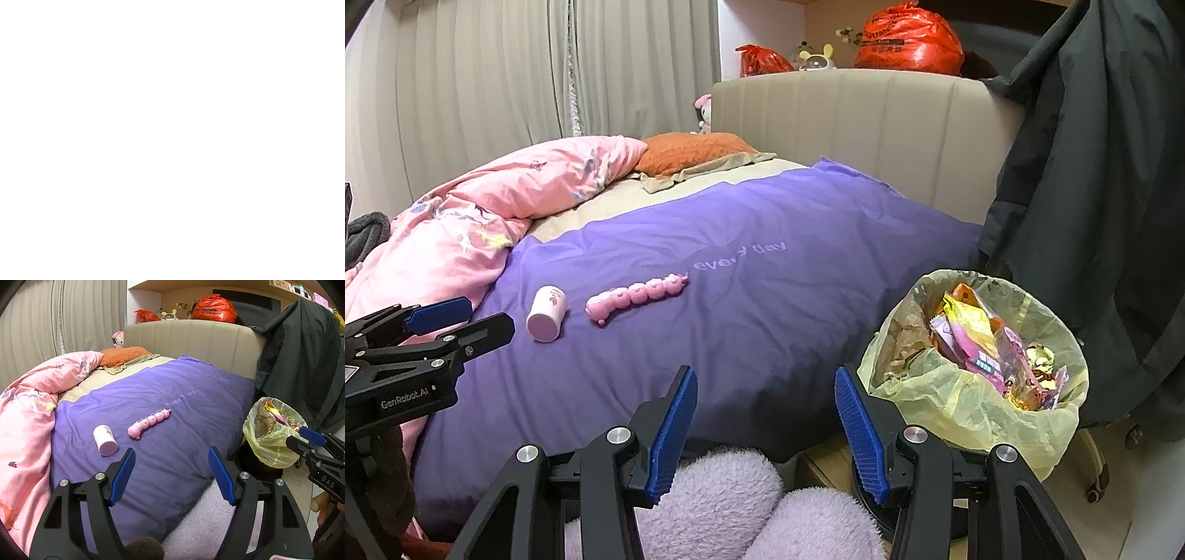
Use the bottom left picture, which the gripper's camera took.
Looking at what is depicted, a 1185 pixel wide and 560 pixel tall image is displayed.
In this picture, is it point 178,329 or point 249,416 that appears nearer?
point 249,416

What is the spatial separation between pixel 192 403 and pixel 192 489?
0.992ft

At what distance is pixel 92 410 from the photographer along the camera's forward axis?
1.406 feet

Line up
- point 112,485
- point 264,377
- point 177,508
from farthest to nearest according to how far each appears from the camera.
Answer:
point 264,377 > point 177,508 > point 112,485

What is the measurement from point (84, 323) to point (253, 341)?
7.192 feet

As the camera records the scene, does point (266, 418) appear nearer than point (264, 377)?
Yes

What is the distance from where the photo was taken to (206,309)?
2.376 feet

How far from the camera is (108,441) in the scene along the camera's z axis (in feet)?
0.915

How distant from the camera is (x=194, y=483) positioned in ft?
0.806

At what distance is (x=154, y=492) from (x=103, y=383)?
64.7cm

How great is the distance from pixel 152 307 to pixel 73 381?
1494 millimetres

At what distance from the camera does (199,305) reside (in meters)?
0.753

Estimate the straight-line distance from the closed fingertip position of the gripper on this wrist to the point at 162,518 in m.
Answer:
0.156

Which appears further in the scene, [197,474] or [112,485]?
[197,474]

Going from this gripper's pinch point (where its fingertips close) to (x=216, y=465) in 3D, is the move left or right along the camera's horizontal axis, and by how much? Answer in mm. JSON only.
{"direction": "right", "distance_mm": 35}

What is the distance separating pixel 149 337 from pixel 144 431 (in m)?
1.086

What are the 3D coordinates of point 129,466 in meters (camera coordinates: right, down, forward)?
(-0.034, 0.039, 0.097)

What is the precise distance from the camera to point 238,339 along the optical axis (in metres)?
0.641

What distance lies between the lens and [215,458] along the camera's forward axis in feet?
0.322

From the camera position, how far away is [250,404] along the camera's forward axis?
500 millimetres

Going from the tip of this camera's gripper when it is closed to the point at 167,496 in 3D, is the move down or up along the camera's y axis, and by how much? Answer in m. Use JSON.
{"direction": "down", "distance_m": 0.115}

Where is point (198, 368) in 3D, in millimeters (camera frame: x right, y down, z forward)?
(169, -304, 768)

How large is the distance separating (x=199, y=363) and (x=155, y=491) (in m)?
0.856

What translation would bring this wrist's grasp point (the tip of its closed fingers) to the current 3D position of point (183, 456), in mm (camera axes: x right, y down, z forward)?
(27, 55, 161)

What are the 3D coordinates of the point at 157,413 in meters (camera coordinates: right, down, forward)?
(-0.040, -0.011, 0.380)

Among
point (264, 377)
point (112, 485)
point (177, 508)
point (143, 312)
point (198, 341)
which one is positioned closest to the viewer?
point (112, 485)

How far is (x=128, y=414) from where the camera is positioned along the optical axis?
1.363ft
